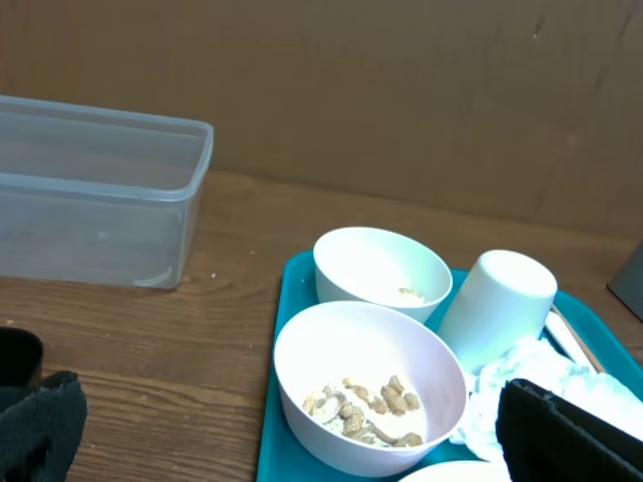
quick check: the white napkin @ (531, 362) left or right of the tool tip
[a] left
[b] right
b
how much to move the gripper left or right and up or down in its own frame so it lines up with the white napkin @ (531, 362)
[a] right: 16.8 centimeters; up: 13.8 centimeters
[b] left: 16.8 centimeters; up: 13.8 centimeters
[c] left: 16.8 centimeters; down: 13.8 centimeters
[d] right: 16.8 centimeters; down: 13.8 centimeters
d
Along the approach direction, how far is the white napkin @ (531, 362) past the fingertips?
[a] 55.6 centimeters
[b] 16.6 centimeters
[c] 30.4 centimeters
b
